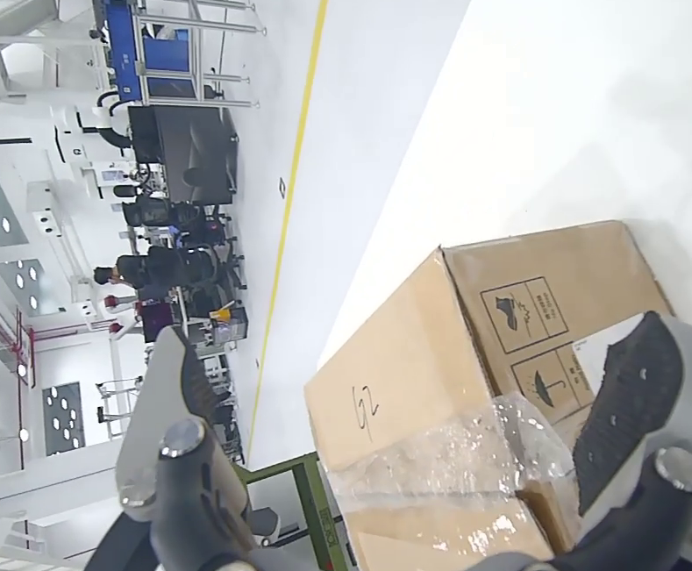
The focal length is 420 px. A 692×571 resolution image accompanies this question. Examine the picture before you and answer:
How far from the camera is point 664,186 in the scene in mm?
243

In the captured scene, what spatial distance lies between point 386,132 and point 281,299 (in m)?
2.04

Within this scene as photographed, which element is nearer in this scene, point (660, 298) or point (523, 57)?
point (660, 298)

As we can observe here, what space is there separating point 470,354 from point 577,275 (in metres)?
0.09

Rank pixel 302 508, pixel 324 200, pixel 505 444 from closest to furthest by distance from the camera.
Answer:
1. pixel 505 444
2. pixel 302 508
3. pixel 324 200

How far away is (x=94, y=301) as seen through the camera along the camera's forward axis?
19.855 feet

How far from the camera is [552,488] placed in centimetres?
16.5

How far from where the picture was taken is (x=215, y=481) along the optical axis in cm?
8.3

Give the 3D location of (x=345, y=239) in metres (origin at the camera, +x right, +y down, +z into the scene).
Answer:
(-0.025, -0.229, 2.234)

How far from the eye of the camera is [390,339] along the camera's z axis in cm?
26.9

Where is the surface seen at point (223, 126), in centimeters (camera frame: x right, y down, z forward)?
(-111.5, -140.3, 396.6)

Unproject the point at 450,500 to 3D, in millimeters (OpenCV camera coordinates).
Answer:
(58, 126, 231)

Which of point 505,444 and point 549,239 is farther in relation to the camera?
point 549,239

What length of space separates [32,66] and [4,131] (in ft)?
2.65

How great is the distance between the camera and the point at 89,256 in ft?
19.25

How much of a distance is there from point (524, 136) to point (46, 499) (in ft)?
20.74

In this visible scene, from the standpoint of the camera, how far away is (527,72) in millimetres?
323

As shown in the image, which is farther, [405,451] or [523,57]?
[523,57]

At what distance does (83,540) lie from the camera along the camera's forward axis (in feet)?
18.29

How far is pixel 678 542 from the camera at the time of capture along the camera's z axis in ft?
0.17

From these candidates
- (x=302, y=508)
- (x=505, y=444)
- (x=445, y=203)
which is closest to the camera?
(x=505, y=444)

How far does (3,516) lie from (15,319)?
2.52 m

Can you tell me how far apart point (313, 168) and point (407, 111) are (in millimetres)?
1033
